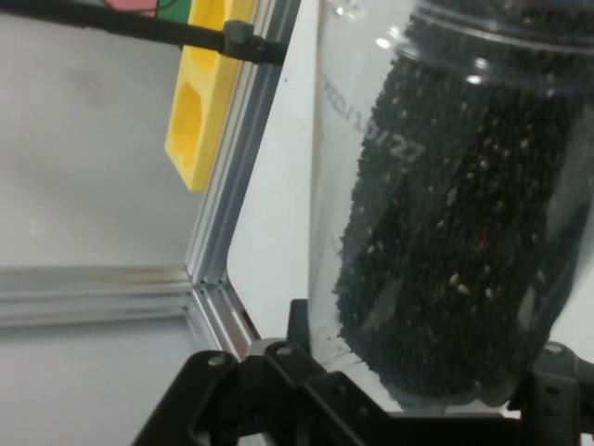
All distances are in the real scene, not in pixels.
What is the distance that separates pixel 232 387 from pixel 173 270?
1.980ft

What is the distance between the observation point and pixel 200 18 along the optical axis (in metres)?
0.691

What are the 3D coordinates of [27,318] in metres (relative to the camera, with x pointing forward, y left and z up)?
(0.602, 0.286, -0.102)

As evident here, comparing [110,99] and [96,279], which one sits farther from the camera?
[110,99]

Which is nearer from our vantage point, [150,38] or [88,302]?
[150,38]

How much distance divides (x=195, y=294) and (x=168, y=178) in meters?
0.306

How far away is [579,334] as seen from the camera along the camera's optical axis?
28.8 centimetres

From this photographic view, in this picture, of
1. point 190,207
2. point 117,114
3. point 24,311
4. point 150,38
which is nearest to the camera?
point 150,38

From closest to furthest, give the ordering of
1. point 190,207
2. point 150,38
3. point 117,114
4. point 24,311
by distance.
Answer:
point 150,38 < point 24,311 < point 190,207 < point 117,114

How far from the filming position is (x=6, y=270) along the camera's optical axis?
0.616 m

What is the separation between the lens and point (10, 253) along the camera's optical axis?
697 mm

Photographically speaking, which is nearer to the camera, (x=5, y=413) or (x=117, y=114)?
(x=5, y=413)

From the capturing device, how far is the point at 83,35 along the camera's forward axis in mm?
1277

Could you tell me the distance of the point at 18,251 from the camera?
70.3 centimetres

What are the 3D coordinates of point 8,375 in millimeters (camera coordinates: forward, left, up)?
(564, 287, -153)

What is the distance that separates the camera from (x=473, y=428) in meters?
0.107

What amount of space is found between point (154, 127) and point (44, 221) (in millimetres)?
356

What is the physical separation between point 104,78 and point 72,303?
0.664m

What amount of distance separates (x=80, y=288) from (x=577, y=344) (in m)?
0.521

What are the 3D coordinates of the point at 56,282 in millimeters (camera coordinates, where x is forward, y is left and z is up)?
(629, 268, -67)

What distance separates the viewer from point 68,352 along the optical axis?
0.609 m

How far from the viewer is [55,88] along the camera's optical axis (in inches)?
41.39

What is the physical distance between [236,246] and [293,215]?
0.096 m
